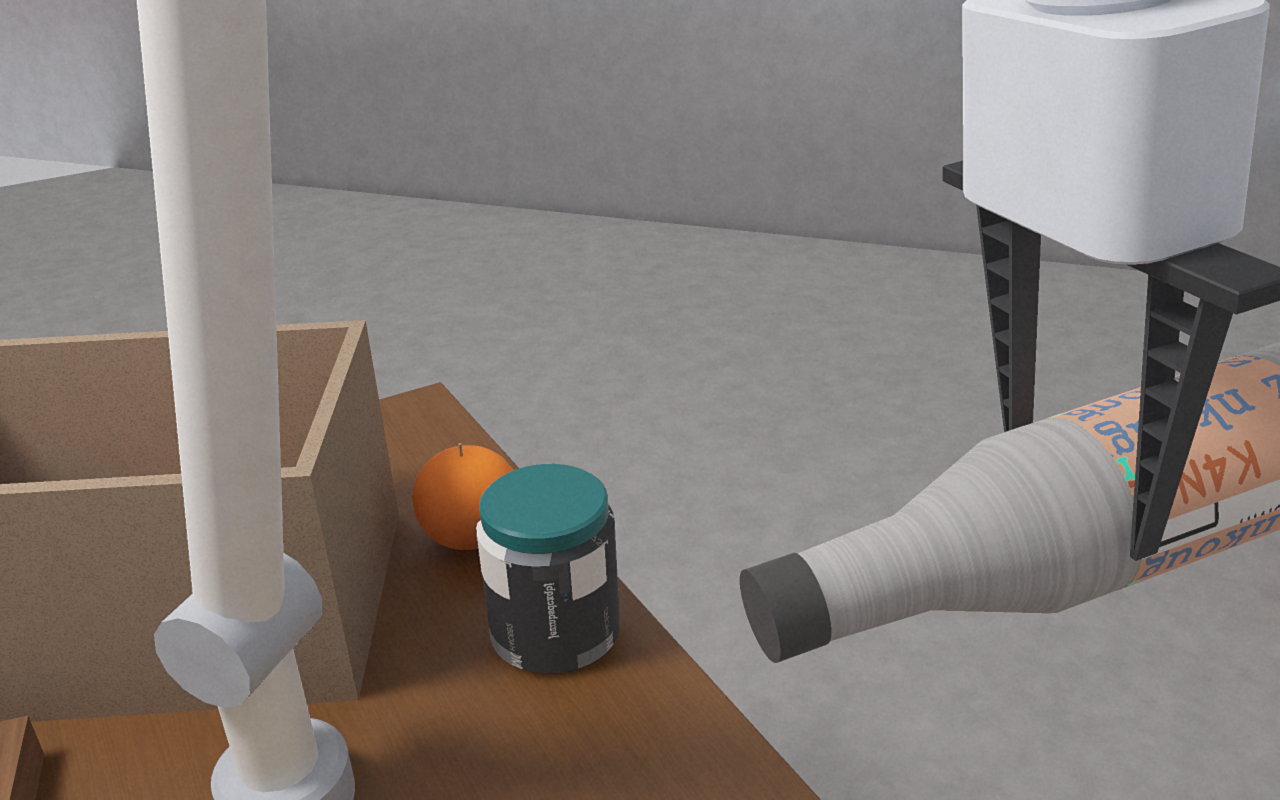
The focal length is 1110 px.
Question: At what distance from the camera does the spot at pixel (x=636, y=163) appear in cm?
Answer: 383.1 cm

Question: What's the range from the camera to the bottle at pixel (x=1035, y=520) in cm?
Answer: 33.5 cm

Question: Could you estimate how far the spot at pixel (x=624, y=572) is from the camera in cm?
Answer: 222.0 cm

